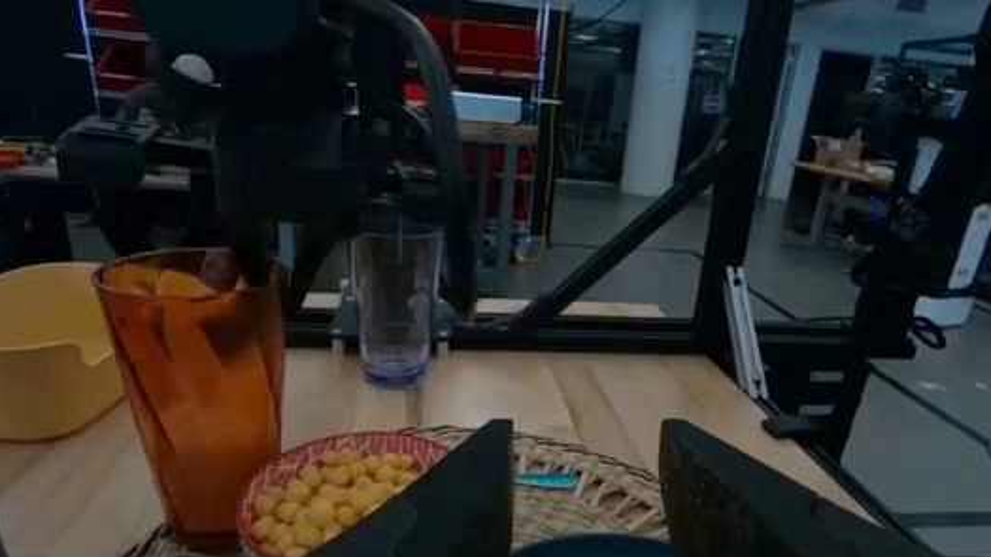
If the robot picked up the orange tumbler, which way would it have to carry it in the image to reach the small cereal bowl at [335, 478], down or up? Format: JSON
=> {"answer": "down"}
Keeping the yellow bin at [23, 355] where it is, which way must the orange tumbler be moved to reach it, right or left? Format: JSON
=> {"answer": "left"}
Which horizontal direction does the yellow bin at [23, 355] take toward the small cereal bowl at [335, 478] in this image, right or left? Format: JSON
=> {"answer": "right"}
